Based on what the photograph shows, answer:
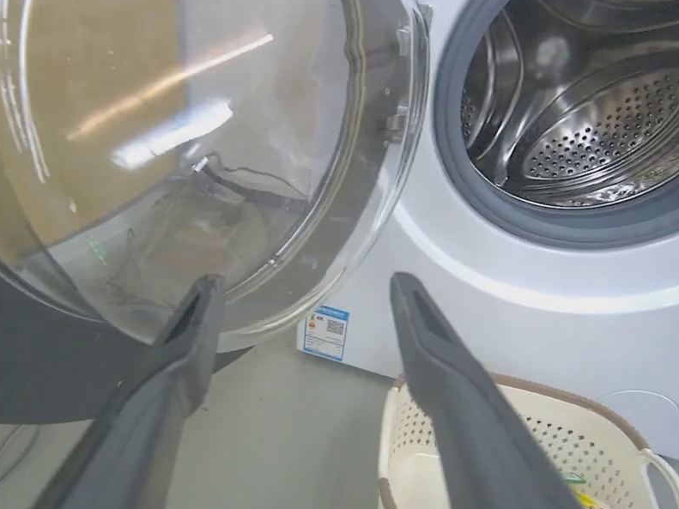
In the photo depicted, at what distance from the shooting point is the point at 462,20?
1.398ft

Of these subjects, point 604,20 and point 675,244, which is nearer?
point 675,244

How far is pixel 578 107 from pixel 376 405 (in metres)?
0.62

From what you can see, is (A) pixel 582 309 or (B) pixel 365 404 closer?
(A) pixel 582 309

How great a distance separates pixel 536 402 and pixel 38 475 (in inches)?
25.88

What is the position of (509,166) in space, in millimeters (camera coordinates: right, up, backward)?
(333, 173, -847)

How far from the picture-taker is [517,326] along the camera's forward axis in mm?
563

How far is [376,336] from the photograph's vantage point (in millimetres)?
643

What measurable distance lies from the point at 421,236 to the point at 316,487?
36.2cm

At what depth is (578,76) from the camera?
0.73 meters

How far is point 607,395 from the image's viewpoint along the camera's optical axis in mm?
580

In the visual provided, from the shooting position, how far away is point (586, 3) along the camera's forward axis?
0.65 meters

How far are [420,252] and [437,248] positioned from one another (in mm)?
25

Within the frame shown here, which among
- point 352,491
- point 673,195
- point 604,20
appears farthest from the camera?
point 604,20

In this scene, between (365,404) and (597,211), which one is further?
(365,404)

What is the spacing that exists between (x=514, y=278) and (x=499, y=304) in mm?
38

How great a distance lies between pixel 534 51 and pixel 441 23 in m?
0.40

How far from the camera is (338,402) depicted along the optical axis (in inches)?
26.43

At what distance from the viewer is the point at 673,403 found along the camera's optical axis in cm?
55.8

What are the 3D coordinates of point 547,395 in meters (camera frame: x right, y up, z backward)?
(0.260, -0.178, -0.535)

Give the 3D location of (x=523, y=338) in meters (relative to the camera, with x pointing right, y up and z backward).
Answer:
(0.244, -0.113, -0.571)

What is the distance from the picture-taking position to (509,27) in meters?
0.72

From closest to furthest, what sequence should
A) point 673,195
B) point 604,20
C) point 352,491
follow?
point 673,195 → point 352,491 → point 604,20
